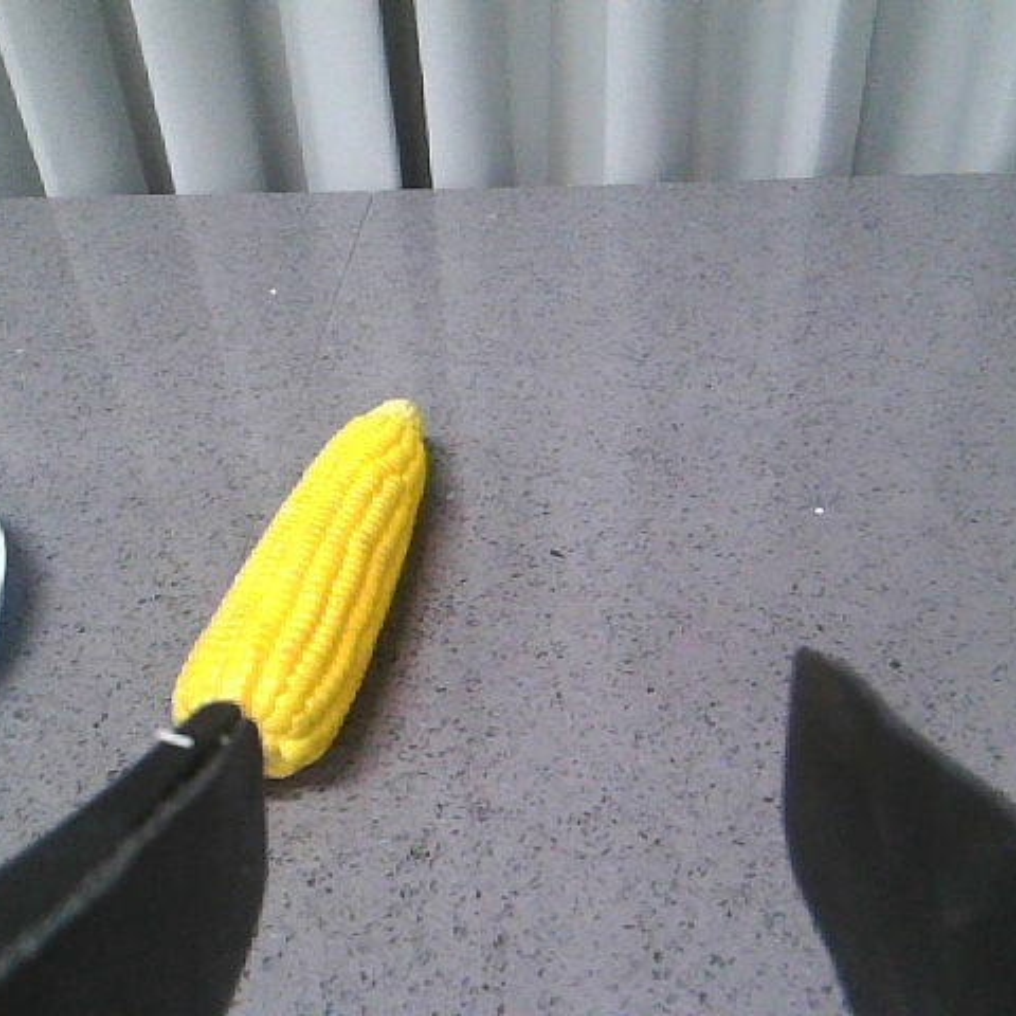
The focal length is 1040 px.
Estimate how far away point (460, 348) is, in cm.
52.5
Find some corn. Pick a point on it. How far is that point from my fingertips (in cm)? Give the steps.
Where the fingertips would meet: pixel (536, 769), depth ≈ 11.7 cm
Corn: pixel (284, 650), depth ≈ 30.4 cm
Ahead = object depth − fingertip depth = 30.4 − 11.7 = 18.7 cm
Right of the fingertips ≈ -6.9 cm
Down from the fingertips ≈ 1.7 cm
Straight-line distance = √(ahead² + right² + down²) = √(18.7² + (-6.9)² + 1.7²) = 20.0 cm
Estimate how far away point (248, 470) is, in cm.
45.1
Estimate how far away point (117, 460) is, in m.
0.460
